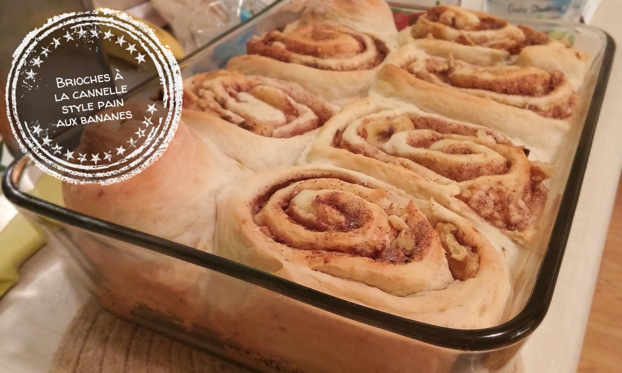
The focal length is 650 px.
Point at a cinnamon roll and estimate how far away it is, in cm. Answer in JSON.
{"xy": [364, 245], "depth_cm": 21.5}
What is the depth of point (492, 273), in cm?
21.2
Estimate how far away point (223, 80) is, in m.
0.30
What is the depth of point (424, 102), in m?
0.29
